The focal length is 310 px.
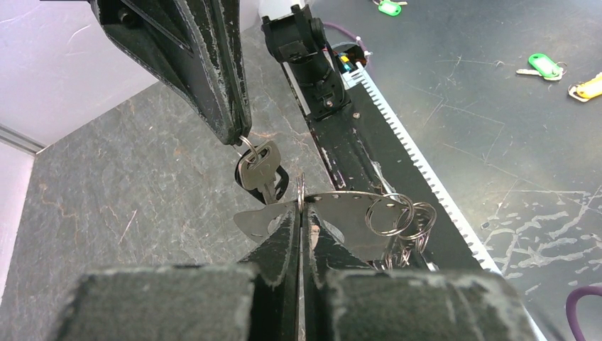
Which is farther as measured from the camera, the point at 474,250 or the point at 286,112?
the point at 286,112

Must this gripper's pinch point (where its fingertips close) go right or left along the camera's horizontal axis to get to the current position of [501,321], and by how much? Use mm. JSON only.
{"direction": "right", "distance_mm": 21}

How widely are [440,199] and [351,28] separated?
38.8 centimetres

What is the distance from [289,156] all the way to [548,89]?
38.4 cm

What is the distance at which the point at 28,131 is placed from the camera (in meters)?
0.81

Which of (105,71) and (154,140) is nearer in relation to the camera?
(154,140)

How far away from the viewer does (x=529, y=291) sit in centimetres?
32.5

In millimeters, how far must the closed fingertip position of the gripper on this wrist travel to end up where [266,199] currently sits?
31

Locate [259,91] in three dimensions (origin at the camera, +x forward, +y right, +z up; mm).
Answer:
(617, -93, 161)

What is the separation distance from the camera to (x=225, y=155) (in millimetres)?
571

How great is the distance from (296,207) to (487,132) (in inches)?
15.08

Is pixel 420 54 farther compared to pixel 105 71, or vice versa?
pixel 105 71

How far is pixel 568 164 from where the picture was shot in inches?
14.39

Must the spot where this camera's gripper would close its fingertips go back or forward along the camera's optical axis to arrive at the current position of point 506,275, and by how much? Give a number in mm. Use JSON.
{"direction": "forward", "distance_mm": 189}

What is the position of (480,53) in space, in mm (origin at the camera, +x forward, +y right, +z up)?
(477, 274, 185)

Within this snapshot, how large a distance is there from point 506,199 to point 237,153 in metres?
0.42

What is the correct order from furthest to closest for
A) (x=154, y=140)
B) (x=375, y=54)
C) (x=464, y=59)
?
(x=154, y=140) → (x=375, y=54) → (x=464, y=59)

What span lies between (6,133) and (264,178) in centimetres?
98.0

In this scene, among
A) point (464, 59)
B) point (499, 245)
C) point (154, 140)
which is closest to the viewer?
point (499, 245)

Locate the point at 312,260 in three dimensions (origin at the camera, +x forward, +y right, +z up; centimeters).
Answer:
(8.3, 0.2, -2.4)

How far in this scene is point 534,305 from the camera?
1.048 ft

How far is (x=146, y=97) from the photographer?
0.75 m

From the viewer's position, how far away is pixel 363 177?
45.3cm

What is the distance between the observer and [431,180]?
0.42 meters

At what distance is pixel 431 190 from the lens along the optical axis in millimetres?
408

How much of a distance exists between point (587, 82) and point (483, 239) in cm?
25.3

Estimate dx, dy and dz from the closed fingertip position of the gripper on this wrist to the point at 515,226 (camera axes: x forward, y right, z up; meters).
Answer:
(0.207, 0.248, -0.046)
